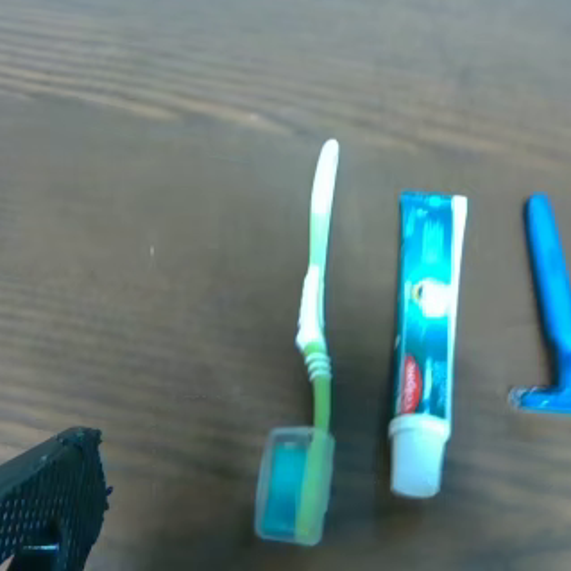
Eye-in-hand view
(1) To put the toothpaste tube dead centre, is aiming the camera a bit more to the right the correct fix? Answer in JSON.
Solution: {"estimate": "yes"}
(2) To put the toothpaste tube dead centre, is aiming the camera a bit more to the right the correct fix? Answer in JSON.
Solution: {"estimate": "yes"}
